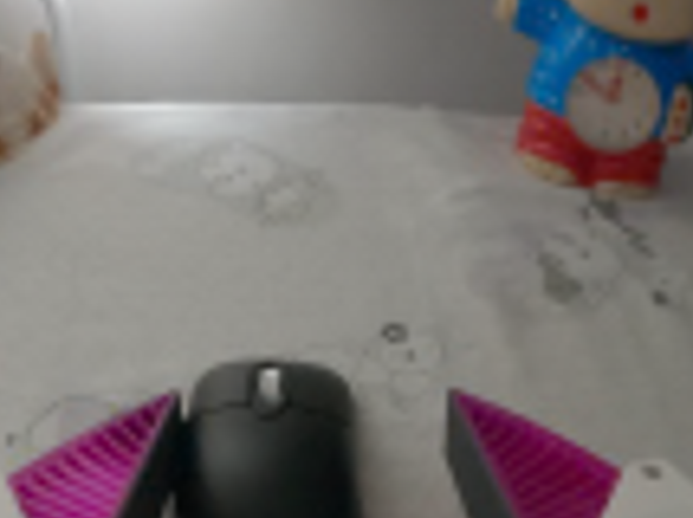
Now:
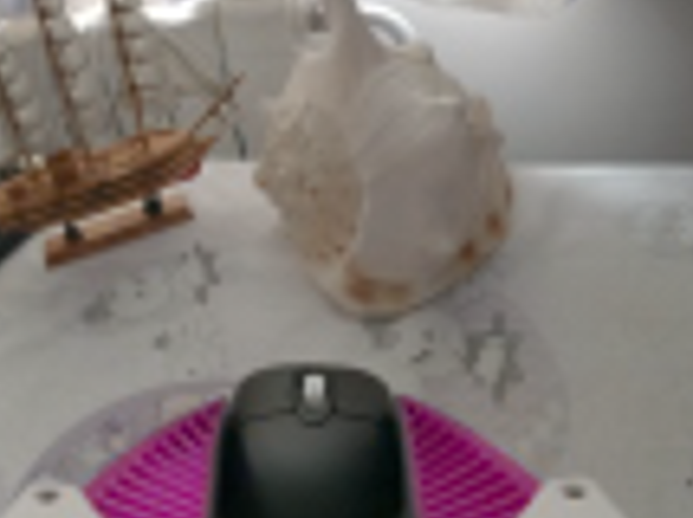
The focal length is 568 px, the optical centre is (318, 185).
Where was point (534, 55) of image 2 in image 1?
[195, 12]
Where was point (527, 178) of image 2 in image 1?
[79, 113]
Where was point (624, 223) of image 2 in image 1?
[145, 153]
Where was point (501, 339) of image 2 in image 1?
out of view
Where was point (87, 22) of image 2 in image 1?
out of view
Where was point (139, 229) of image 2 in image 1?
out of view
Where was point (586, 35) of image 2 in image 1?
out of view
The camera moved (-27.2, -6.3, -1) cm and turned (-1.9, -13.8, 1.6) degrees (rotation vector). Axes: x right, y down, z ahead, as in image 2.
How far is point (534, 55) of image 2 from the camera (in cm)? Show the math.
Same point in image 1: (195, 12)
Lens distortion: too large to triangulate
Depth ≈ 68.1 cm
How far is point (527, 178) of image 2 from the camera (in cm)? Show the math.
Same point in image 1: (79, 113)
Lens distortion: too large to triangulate
Depth ≈ 47.4 cm
